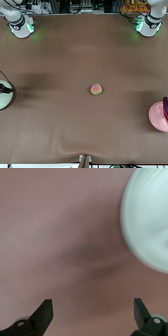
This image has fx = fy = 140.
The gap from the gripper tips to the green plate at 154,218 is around 17.5 cm.
